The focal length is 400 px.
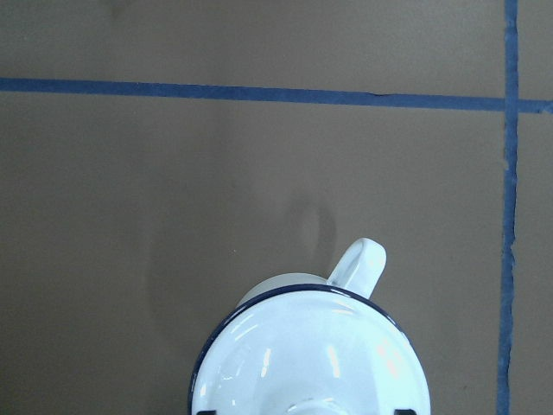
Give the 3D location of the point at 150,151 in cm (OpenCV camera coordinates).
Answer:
(-9.0, -4.1, 28.8)

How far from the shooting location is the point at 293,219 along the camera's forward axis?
287 millimetres

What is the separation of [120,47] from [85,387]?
0.805ft

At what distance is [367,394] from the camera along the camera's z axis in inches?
6.82

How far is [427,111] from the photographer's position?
289 mm

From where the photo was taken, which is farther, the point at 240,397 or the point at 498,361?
the point at 498,361

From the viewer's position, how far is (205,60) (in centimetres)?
29.0

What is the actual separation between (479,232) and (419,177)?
0.191 ft

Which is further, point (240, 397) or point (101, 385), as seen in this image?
point (101, 385)

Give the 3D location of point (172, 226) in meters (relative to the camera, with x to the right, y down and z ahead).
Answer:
(-0.074, 0.013, 0.287)

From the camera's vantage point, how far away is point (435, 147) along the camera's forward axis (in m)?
0.289

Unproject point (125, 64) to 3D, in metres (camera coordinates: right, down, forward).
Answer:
(-0.109, -0.105, 0.290)

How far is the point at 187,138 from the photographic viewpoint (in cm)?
28.9

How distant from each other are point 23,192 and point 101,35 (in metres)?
0.126

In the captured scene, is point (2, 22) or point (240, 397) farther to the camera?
point (2, 22)

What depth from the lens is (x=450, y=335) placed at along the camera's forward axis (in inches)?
11.23

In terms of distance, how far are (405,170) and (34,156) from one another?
0.268 meters

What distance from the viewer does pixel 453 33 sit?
291mm

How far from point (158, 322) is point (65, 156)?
5.40 inches

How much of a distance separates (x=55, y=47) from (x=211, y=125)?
12.7 centimetres

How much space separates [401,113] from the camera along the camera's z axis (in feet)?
0.949
